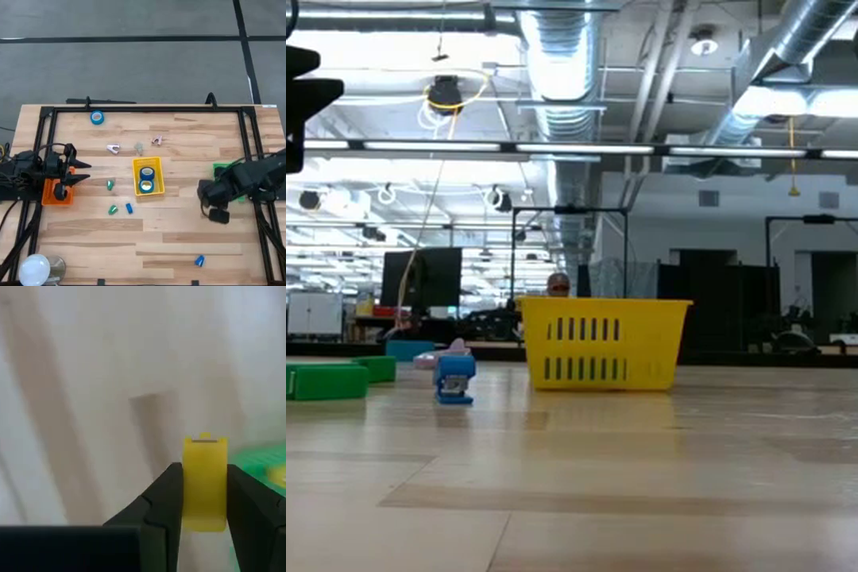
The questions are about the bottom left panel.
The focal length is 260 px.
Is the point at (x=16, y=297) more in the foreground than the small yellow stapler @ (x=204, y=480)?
No
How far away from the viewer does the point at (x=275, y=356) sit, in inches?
7.3
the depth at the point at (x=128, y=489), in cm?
23.1
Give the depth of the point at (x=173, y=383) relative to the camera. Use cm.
20.2
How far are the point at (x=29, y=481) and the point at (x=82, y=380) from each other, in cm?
10.6
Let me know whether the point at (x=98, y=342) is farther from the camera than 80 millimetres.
Yes
